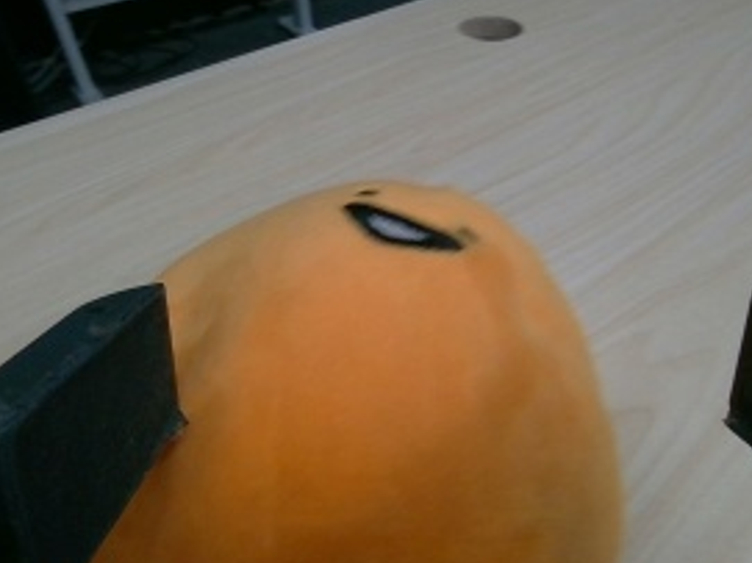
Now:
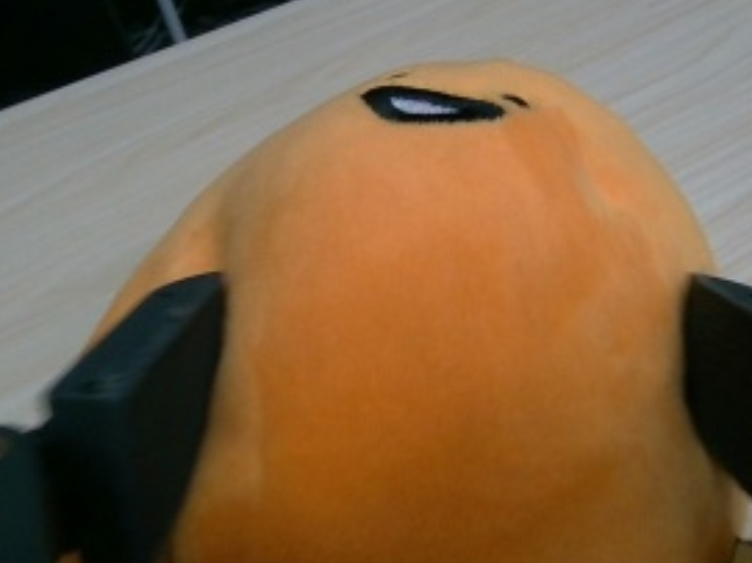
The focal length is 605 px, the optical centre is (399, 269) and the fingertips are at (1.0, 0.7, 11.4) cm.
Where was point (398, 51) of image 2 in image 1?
[307, 124]
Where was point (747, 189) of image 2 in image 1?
[607, 268]
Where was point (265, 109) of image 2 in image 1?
[178, 177]
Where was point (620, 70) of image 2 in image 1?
[505, 154]
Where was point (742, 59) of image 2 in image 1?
[605, 149]
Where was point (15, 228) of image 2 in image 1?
out of view
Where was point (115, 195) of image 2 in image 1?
[22, 262]
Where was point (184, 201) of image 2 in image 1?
[108, 270]
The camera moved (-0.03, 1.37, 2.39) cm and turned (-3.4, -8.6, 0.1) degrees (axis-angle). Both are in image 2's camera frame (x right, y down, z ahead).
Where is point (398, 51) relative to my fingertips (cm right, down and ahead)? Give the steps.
Same point in image 1: (307, 124)
Lens distortion: small
Corrected for the turn = (307, 124) rotated by (3.4, 8.6, -0.1) degrees = (398, 87)
Shift in y = 87 − 51 = 36 px
Pixels from centre = 87 − 269 = -182 px
Depth = (focal length × move down − pixels from centre × move ahead) ÷ shift = (605 × 1.37 − (-182) × 2.39) ÷ 36 = (828.85 − (-434.98)) ÷ 36 = 1263.83 ÷ 36 = 35.1 cm
Right of the camera = (x − centre x) × depth ÷ focal length = (398 − 399) × 35.1 ÷ 605 = -0.1 cm
Down from the camera = (y − centre y) × depth ÷ focal length = (51 − 269) × 35.1 ÷ 605 = -12.6 cm
Offset = (right, down, depth) − fingertips = (-0.1, -12.6, 35.1) − (1.0, 0.7, 11.4) = (-1.1, -13.3, 23.7) cm
Between the fingers? no
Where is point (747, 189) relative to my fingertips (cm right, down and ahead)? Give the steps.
Same point in image 1: (607, 268)
Lens distortion: small
Corrected for the turn = (607, 268) rotated by (3.4, 8.6, -0.1) degrees = (715, 230)
Shift in y = 230 − 189 = 41 px
Pixels from centre = 230 − 269 = -39 px
Depth = (focal length × move down − pixels from centre × move ahead) ÷ shift = (605 × 1.37 − (-39) × 2.39) ÷ 41 = (828.85 − (-93.21)) ÷ 41 = 922.06 ÷ 41 = 22.5 cm
Right of the camera ≈ 13.1 cm
Down from the camera ≈ -3.0 cm
Offset = (right, down, depth) − fingertips = (13.1, -3.0, 22.5) − (1.0, 0.7, 11.4) = (12.1, -3.7, 11.1) cm
Between the fingers? no
